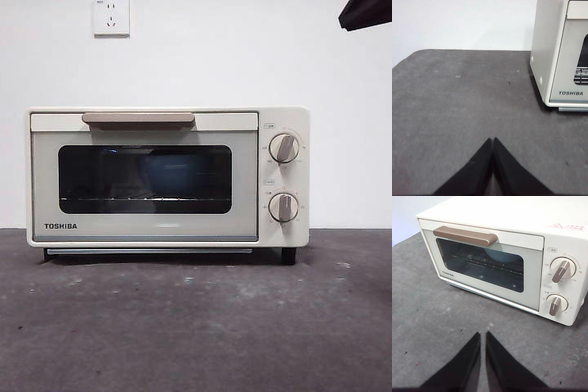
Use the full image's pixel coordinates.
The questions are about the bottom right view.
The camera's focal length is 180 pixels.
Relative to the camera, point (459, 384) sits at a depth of sixty-seven millimetres.
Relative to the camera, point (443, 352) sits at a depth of three hundred seventy-one millimetres.
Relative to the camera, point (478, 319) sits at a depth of four hundred twenty-four millimetres.
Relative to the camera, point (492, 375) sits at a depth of ninety-three millimetres.
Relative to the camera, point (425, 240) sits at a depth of four hundred thirty-one millimetres.
